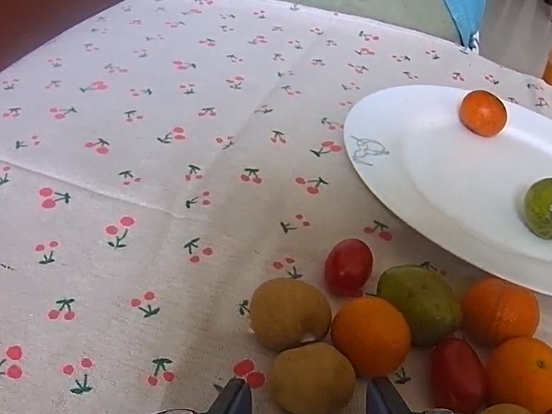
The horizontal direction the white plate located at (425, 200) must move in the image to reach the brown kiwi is left.
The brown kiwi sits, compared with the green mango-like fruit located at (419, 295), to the left in the photo.
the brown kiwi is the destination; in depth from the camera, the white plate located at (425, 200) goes closer
